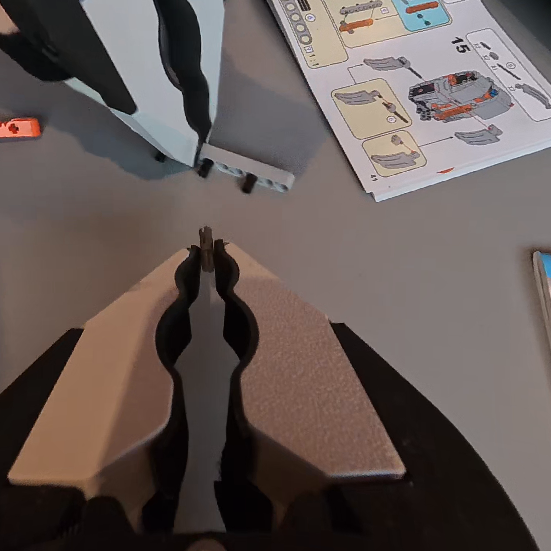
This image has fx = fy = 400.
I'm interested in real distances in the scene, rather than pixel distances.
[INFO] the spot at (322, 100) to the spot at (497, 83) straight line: 9.8 centimeters.
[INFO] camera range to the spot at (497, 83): 25.1 centimeters.
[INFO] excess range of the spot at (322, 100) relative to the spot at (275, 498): 16.1 centimeters.
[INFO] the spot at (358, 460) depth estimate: 6.9 centimeters.
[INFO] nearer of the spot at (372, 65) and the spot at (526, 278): The spot at (526, 278).
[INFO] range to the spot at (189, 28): 15.7 centimeters.
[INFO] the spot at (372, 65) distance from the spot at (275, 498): 24.2 centimeters.
